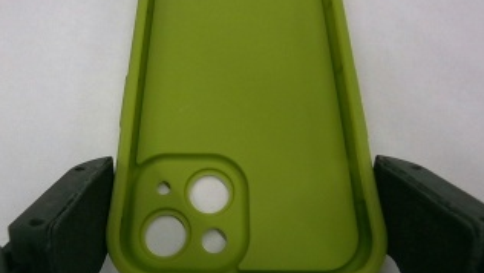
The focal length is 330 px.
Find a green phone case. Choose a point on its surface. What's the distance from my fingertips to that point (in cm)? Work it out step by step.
Where the fingertips would meet: at (239, 174), depth: about 11.2 cm
Green phone case: at (242, 112), depth: about 10.0 cm
Ahead = object depth - fingertip depth = 10.0 - 11.2 = -1.2 cm
Right of the fingertips: about 0.0 cm
Down from the fingertips: about -1.9 cm
Distance = sqrt(ahead^2 + right^2 + down^2) = sqrt((-1.2)^2 + 0.0^2 + (-1.9)^2) = 2.2 cm
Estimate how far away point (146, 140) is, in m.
0.097
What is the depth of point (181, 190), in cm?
9.1
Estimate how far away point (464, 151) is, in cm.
10.9
